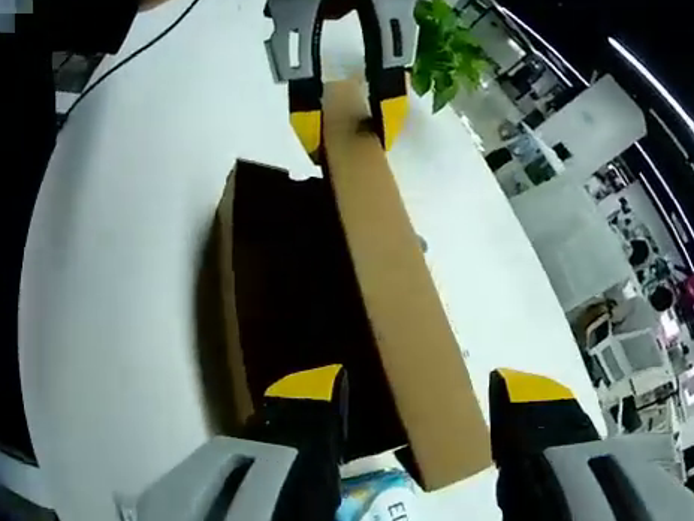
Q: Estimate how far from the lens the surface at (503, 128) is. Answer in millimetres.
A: 4228 millimetres.
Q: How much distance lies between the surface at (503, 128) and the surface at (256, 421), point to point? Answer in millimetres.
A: 5277 millimetres.
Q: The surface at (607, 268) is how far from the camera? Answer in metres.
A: 0.790 metres.
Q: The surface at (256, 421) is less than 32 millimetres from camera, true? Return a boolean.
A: False
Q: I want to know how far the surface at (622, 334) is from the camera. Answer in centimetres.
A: 163.9 centimetres.
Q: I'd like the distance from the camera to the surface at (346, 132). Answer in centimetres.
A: 21.3 centimetres.
